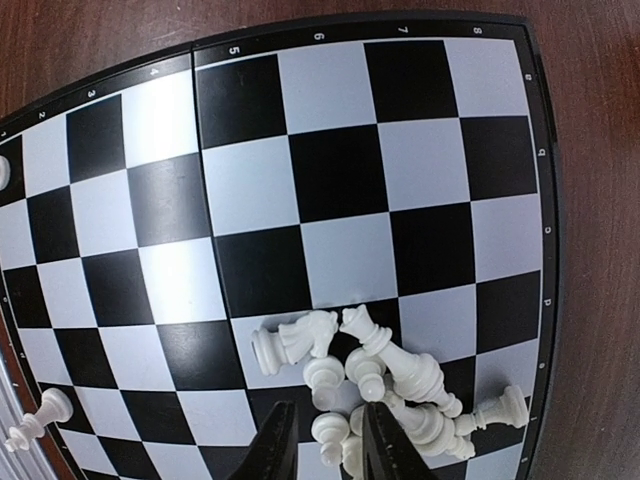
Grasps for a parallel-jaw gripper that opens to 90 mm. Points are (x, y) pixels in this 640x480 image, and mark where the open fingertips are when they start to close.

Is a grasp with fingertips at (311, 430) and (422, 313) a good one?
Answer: Yes

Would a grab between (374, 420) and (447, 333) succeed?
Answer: Yes

